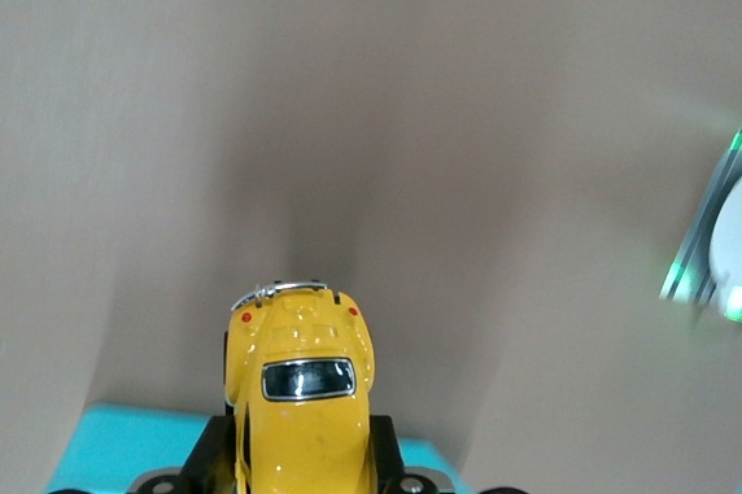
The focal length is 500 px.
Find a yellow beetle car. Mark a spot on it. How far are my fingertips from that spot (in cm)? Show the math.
Where the fingertips would meet: pixel (299, 443), depth ≈ 16.4 cm
Yellow beetle car: pixel (299, 348), depth ≈ 13.6 cm
Ahead = object depth - fingertip depth = 13.6 - 16.4 = -2.8 cm
Right of the fingertips ≈ 0.2 cm
Down from the fingertips ≈ -3.7 cm
Straight-line distance = sqrt(ahead^2 + right^2 + down^2) = sqrt((-2.8)^2 + 0.2^2 + (-3.7)^2) = 4.6 cm
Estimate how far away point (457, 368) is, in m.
0.45
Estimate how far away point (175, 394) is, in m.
0.38
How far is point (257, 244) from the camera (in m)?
0.36
